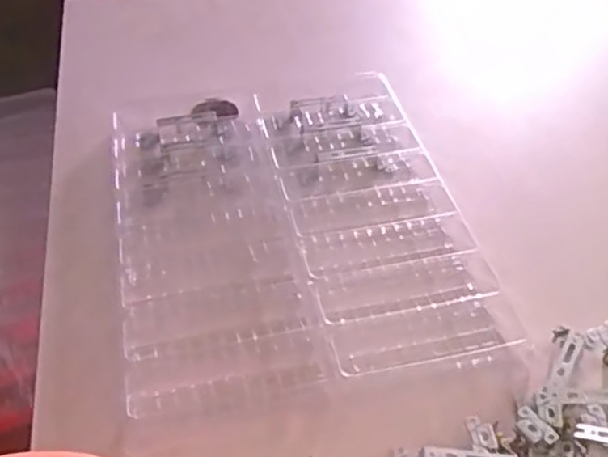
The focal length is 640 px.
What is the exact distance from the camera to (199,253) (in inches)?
25.55

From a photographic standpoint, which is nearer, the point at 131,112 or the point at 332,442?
the point at 332,442

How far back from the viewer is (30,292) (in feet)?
2.37

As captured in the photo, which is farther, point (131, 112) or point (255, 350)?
point (131, 112)

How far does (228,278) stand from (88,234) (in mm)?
154

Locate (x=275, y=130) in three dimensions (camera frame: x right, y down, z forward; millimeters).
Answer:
(-35, -120, 793)

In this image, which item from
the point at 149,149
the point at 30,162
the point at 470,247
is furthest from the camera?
the point at 30,162

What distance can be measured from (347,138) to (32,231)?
1.304 ft

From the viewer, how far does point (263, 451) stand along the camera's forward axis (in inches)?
19.63

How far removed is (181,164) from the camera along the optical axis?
73.5cm

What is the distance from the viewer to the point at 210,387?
54.3 centimetres

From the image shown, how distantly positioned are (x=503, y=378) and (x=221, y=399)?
23.5 centimetres

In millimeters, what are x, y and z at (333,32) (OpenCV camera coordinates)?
(52, -346, 1138)

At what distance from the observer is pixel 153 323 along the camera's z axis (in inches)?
22.97

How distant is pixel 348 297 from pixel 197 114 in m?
0.32

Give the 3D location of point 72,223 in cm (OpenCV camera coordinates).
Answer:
(-23.9, -0.5, 66.6)

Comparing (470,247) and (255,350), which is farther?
(470,247)

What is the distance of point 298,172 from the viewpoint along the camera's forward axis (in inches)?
28.35

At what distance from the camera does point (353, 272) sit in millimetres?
622

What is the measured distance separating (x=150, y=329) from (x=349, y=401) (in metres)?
0.19

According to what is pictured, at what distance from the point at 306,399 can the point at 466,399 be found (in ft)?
0.42

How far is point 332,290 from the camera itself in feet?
2.00

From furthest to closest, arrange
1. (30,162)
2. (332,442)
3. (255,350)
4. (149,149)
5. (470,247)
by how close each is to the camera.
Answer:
(30,162)
(149,149)
(470,247)
(255,350)
(332,442)
